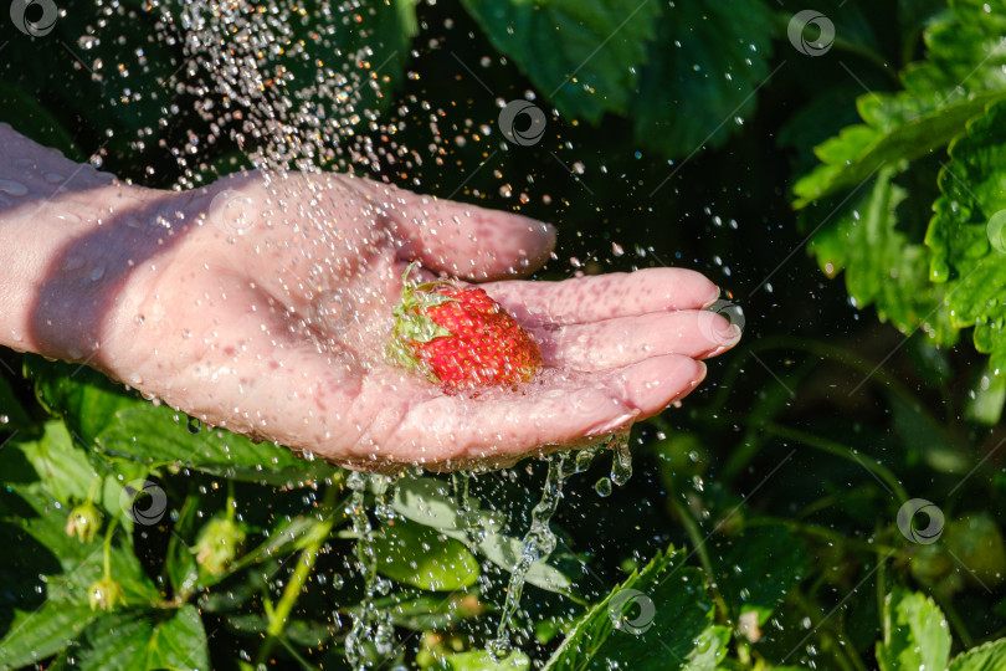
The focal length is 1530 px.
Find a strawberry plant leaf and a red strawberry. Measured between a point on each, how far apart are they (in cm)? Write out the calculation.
Strawberry plant leaf: pixel (155, 431), depth ~ 37.7 cm
Red strawberry: pixel (460, 337), depth ~ 36.5 cm
Difference across the image ~ 7.9 cm
Depth difference = 37.7 - 36.5 = 1.2 cm
Distance = sqrt(difference across the image**2 + depth difference**2) = sqrt(7.9**2 + 1.2**2) = 8.0 cm
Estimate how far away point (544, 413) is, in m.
0.335
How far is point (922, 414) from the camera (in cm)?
46.9
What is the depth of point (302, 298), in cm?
38.4
